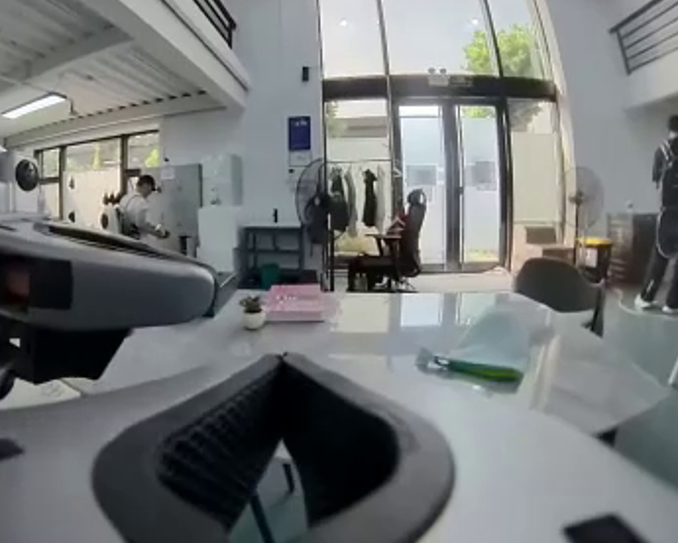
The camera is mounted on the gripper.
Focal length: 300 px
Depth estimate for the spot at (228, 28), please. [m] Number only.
3.0

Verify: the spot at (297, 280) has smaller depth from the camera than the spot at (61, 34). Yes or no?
No.

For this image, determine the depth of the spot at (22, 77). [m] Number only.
1.5

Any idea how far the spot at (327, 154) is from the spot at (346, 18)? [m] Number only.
2.0

